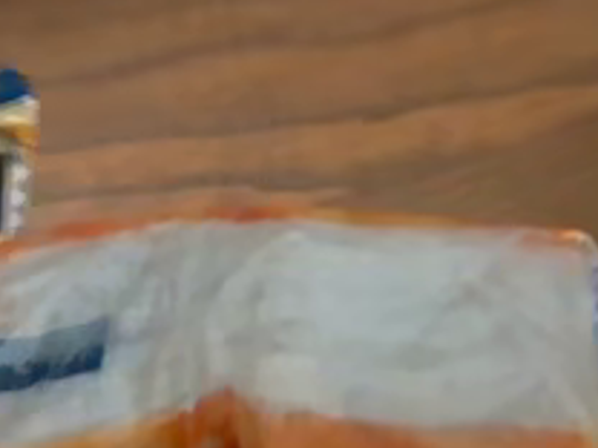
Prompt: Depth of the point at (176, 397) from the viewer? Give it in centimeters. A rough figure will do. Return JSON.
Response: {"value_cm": 7}

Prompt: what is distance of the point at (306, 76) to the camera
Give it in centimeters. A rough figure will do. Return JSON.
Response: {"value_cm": 29}

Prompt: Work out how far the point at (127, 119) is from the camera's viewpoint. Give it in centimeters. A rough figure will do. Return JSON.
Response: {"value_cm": 26}

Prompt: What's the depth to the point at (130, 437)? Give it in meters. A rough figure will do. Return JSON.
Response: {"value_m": 0.07}

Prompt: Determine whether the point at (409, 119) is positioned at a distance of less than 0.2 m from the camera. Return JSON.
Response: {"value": false}

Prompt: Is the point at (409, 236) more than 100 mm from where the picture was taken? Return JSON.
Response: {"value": false}

